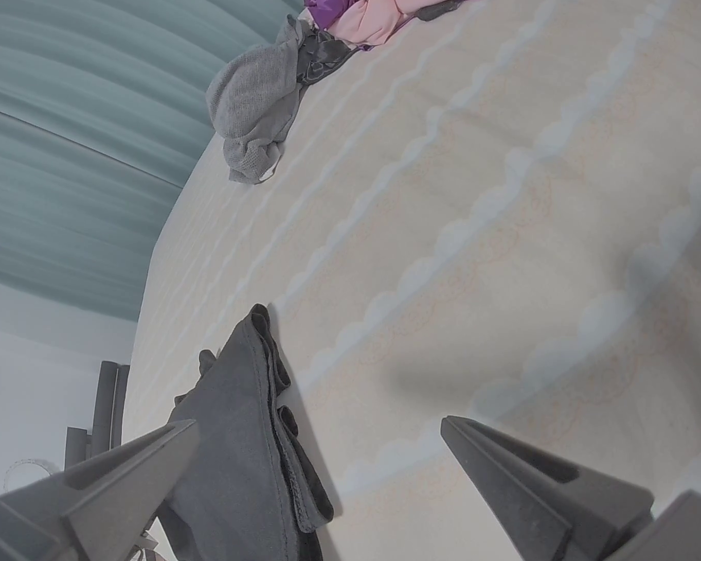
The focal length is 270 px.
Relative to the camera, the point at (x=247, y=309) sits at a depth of 0.269 meters.
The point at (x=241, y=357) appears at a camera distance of 0.210 meters.
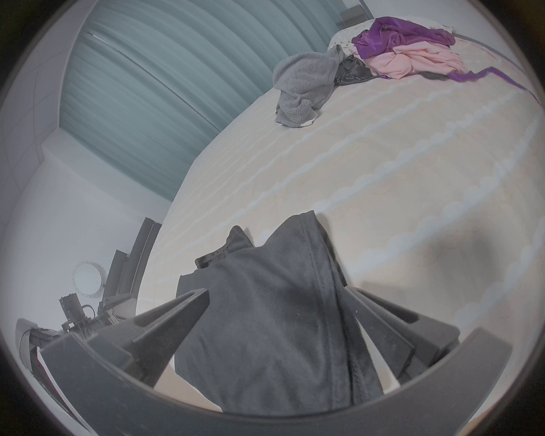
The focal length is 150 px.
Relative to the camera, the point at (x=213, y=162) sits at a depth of 0.635 meters.
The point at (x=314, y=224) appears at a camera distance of 0.141 meters.
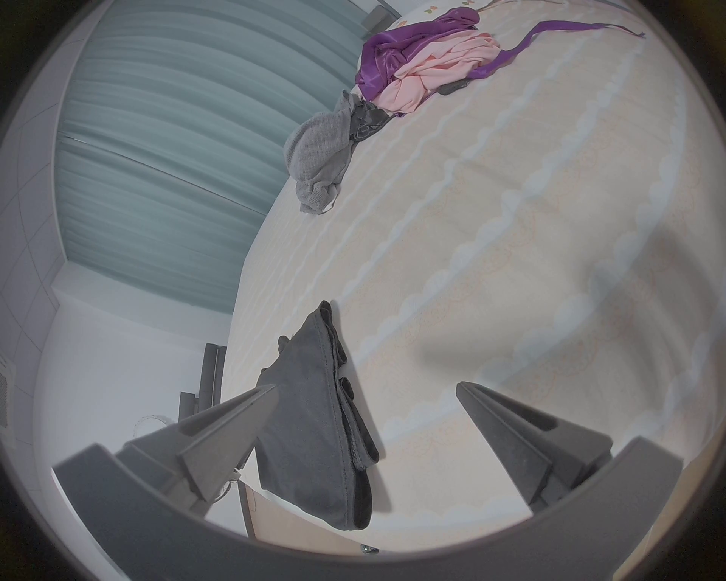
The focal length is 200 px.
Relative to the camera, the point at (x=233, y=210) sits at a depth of 1.411 meters.
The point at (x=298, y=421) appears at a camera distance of 0.206 meters.
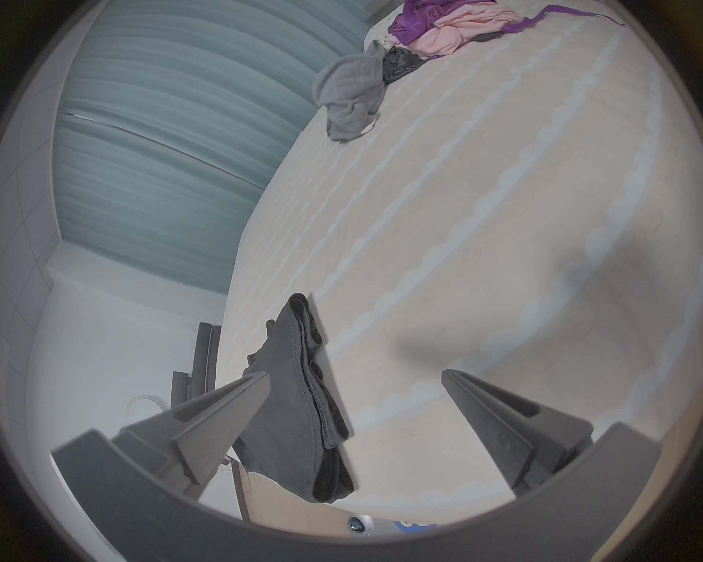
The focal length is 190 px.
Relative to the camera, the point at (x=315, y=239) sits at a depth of 0.293 meters.
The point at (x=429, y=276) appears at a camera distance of 0.137 meters.
